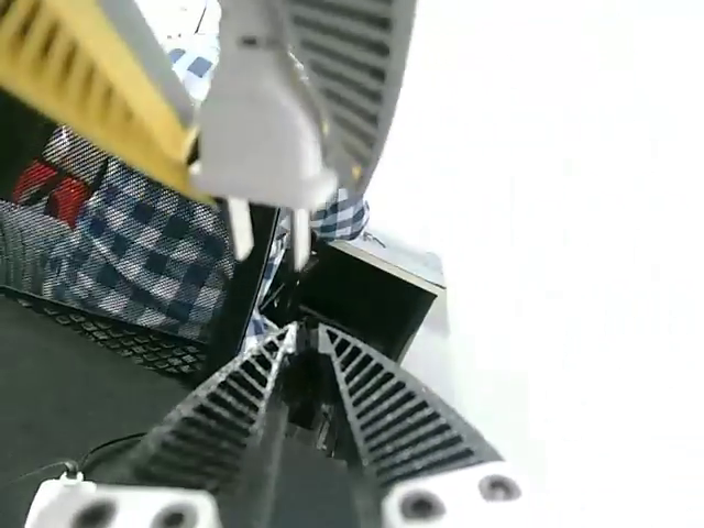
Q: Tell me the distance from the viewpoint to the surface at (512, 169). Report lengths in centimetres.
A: It's about 113.0 centimetres away.
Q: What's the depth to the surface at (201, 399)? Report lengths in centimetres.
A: 9.5 centimetres.
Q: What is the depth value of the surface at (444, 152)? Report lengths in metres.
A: About 1.261 metres.
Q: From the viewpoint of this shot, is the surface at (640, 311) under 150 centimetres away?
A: yes
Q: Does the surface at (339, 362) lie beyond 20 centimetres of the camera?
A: no
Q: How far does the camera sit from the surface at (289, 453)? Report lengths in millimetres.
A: 407 millimetres.
